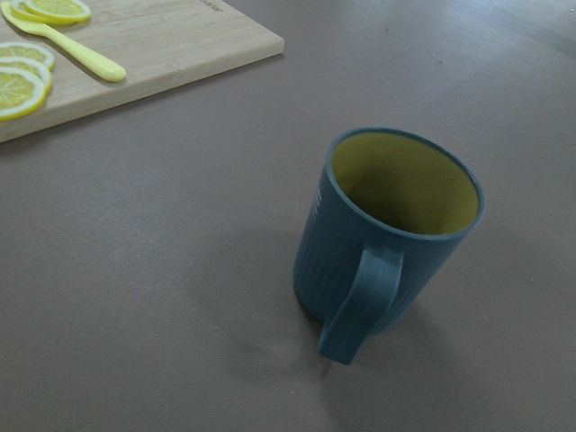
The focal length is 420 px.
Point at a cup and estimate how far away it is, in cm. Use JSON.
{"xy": [387, 234], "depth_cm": 18.0}
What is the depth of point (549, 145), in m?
0.459
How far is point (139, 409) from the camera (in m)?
0.204
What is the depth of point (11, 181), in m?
0.283
